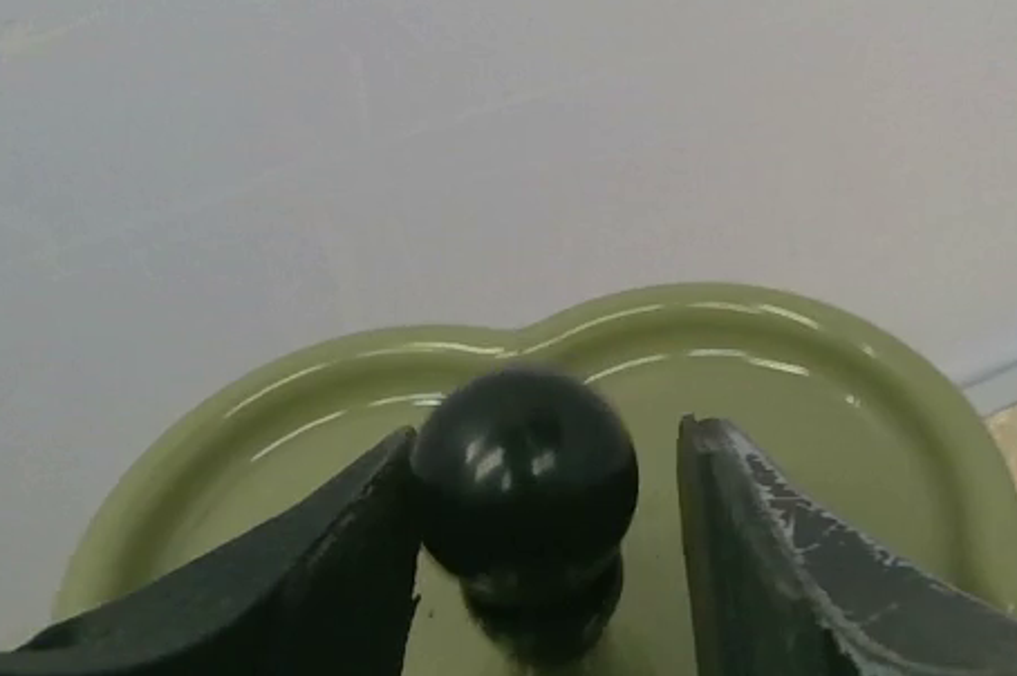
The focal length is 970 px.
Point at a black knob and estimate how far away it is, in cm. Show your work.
Location: (527, 453)
Edges: (422, 515), (630, 515)
Span in the image = 630 − 422 = 208 px
Physical span ≈ 2.6 cm
Depth = focal length × physical span ÷ span in the image = 970 × 2.6 ÷ 208 = 12.1 cm
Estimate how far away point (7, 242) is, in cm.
30.2
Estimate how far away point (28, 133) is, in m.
0.287
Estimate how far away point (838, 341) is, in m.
0.215
